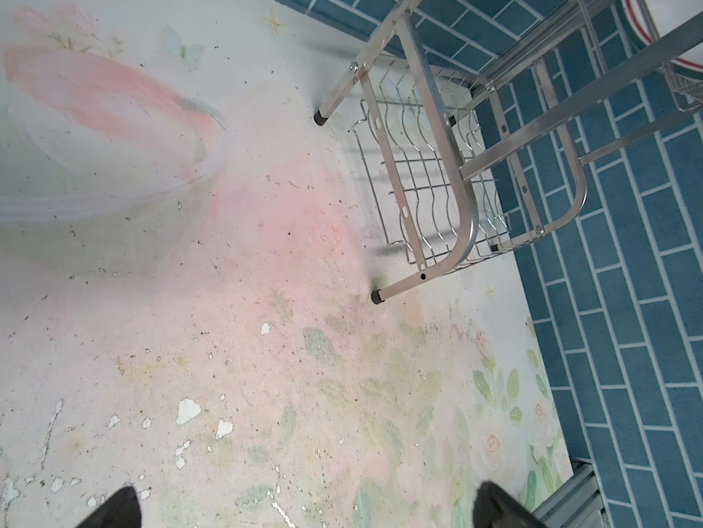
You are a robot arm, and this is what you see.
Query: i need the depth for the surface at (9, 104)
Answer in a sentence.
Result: The camera is 23.9cm from the surface at (9, 104).
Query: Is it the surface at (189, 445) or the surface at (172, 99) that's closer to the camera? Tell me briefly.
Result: the surface at (189, 445)
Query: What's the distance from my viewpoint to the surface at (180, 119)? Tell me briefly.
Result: Around 32.6cm.
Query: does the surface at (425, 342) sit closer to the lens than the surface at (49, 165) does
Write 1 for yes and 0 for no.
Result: 0
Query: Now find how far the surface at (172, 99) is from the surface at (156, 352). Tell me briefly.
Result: Around 22.9cm.
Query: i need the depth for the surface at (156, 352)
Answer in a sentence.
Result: I'd say 25.4cm.
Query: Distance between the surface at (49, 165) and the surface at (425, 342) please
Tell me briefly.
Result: Close to 43.1cm.
